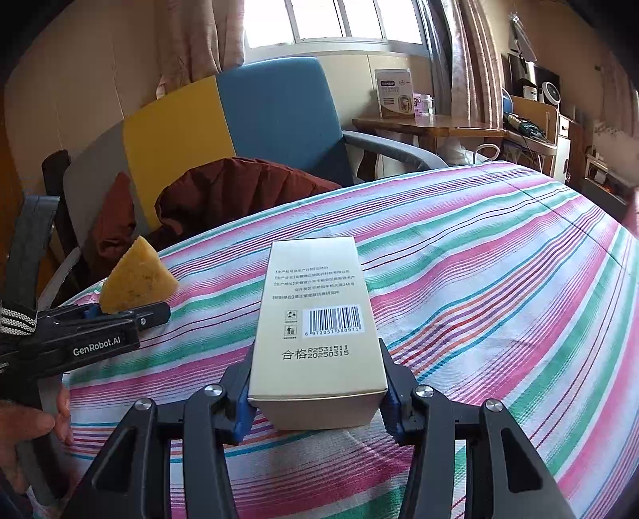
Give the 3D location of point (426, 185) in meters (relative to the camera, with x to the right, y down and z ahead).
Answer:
(0.155, -0.133, 0.307)

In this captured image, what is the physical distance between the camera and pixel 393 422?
2.94 inches

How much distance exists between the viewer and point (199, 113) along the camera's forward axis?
0.60 meters

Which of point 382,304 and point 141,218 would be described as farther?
point 141,218

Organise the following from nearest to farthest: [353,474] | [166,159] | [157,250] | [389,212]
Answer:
[353,474] → [389,212] → [157,250] → [166,159]

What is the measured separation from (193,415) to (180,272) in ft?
0.71

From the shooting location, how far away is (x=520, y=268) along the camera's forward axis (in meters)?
0.16

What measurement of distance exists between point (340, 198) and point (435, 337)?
224mm

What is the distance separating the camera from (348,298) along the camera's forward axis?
0.371ft

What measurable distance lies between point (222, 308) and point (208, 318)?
0.56 inches

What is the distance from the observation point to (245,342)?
6.32 inches

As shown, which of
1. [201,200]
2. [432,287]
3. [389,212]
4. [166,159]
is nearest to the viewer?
[432,287]

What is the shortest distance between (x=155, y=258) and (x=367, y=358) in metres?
0.19

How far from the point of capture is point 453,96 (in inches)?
36.82

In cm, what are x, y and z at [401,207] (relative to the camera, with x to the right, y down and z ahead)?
(9.8, -8.3, 26.6)

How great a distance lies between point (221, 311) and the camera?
188mm

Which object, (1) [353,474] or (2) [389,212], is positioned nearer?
(1) [353,474]

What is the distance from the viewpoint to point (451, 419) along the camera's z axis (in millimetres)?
61

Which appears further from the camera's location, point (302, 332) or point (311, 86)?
point (311, 86)

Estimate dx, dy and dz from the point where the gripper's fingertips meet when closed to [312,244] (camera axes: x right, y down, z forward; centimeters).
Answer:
(-0.4, -5.6, 1.3)

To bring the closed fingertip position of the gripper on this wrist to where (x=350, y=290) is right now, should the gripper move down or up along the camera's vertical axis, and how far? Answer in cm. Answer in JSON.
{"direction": "up", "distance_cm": 3.1}

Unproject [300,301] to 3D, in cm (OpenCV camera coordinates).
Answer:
(-0.8, 1.0, 11.3)

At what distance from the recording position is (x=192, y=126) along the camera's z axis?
61.4 centimetres

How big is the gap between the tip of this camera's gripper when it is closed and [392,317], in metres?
0.06

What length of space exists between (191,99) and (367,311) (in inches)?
35.35

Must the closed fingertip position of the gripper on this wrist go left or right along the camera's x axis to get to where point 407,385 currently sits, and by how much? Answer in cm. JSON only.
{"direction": "right", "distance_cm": 3.5}

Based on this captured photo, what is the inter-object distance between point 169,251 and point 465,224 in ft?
1.19
